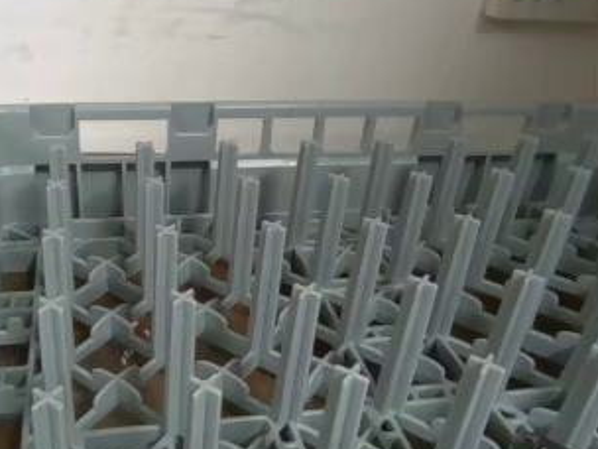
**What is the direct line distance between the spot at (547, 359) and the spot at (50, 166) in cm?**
33.6 centimetres

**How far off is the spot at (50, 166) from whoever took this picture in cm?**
41.6 centimetres

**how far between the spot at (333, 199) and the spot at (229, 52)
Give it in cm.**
24.0 centimetres

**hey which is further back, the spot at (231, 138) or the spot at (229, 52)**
The spot at (229, 52)

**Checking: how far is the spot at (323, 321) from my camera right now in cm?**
40.0 centimetres

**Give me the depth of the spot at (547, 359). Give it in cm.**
40.2 centimetres

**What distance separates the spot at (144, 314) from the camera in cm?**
38.6 centimetres

